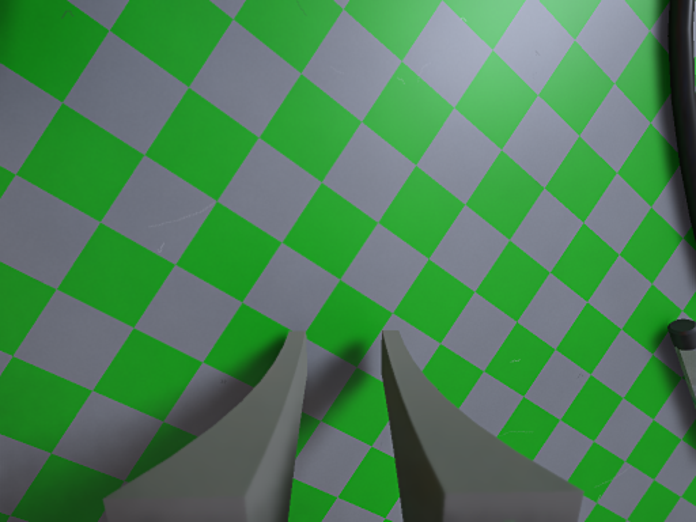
Operator: What's the left-right and up-down distance between where the gripper is pointing and the surface at (267, 185)? A rough figure will do.
Robot: 2 cm left, 5 cm up
Operator: What planar nudge makes the fingers point straight at the surface at (590, 48)? A rough figure will do.
Robot: 8 cm right, 9 cm up
Operator: how far sideways is the surface at (681, 326) from the tool tip
A rough figure will do.
Robot: 13 cm right
Operator: I need the approach-axis distance from the fingertips to the surface at (681, 326). A rough figure will do.
Robot: 3 cm
